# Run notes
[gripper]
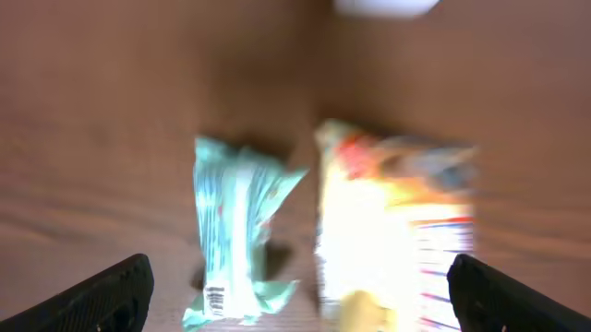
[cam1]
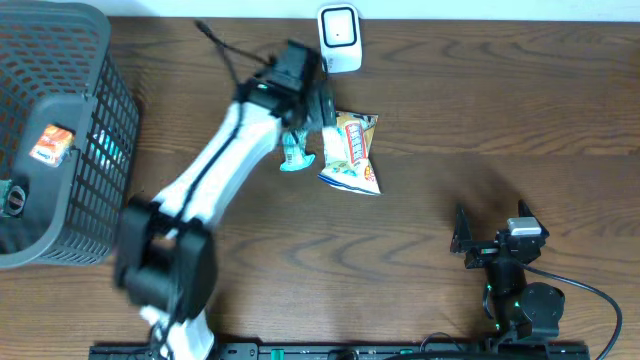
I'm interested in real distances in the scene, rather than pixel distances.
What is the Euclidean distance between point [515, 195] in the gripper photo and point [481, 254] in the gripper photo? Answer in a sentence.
Going straight from point [515, 195] in the gripper photo to point [481, 254] in the gripper photo covers 62mm.
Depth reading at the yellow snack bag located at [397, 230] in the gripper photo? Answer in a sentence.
The camera sees the yellow snack bag located at [397, 230] in the gripper photo at a depth of 188mm.
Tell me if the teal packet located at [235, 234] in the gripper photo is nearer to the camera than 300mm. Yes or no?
Yes.
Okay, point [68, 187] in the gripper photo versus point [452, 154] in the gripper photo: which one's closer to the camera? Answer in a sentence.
Between point [68, 187] in the gripper photo and point [452, 154] in the gripper photo, the one closer to the camera is point [68, 187] in the gripper photo.
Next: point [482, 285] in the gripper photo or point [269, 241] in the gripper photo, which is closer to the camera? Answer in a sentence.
Of the two, point [482, 285] in the gripper photo and point [269, 241] in the gripper photo, the one nearest the camera is point [482, 285] in the gripper photo.
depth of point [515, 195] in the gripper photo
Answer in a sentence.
Point [515, 195] in the gripper photo has a depth from the camera of 265mm.
